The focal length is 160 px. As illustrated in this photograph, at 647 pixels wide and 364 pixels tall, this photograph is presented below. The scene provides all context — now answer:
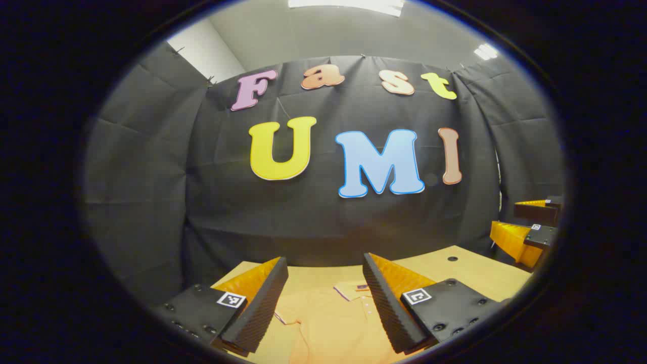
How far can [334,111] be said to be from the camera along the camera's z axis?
0.780 meters

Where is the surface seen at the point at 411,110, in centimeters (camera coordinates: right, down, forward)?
(49.3, -48.5, 71.9)

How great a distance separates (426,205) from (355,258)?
0.455 meters

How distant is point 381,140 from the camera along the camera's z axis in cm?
73.5

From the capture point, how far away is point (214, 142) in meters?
0.811

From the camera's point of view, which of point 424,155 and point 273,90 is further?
point 273,90

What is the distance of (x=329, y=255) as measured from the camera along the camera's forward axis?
2.270 ft

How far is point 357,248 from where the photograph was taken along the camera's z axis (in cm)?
68.9

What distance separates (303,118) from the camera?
78.5 cm

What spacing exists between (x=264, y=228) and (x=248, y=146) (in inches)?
19.37

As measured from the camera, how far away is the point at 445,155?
70.0 centimetres

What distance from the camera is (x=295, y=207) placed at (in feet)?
2.365

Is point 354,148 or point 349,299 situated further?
point 354,148

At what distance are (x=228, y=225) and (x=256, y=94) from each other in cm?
98.8

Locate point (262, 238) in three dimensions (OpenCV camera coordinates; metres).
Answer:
(-0.300, 0.290, 0.712)

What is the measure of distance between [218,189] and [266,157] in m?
0.346

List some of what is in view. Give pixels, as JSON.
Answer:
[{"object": "counter", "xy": [470, 270]}, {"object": "orange shirt", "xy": [328, 323]}]

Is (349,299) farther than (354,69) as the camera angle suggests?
No
